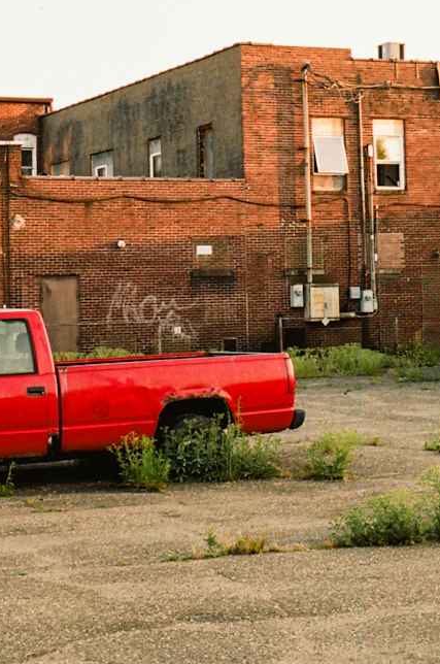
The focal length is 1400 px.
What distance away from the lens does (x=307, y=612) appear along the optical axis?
831 cm

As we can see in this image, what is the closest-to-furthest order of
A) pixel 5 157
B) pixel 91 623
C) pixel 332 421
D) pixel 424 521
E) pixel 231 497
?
pixel 91 623 < pixel 424 521 < pixel 231 497 < pixel 332 421 < pixel 5 157

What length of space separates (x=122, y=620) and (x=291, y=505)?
444 centimetres

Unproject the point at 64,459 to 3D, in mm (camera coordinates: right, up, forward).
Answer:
(-1506, -1219, 13738)

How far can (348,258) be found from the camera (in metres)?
37.4

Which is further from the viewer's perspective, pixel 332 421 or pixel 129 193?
pixel 129 193

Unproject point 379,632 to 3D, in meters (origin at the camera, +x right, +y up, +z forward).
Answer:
(0.86, -1.60, 7.82)

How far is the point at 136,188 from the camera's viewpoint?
3471 cm

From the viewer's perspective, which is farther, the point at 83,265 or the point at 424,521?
the point at 83,265

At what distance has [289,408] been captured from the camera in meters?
14.5

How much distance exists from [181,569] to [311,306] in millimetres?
26978

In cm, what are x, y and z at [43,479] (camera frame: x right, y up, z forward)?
(-180, -150, 1452)

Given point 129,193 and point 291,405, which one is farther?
point 129,193

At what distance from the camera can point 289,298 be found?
36.5 metres

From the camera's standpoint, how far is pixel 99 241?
3437 centimetres

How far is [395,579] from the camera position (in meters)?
9.18

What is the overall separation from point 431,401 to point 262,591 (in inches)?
604

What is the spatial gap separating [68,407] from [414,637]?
20.6 ft

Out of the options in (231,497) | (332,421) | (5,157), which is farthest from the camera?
(5,157)

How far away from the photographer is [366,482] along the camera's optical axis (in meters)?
14.0

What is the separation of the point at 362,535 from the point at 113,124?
1380 inches

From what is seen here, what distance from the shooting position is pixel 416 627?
7909 millimetres

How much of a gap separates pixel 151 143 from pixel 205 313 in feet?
27.4
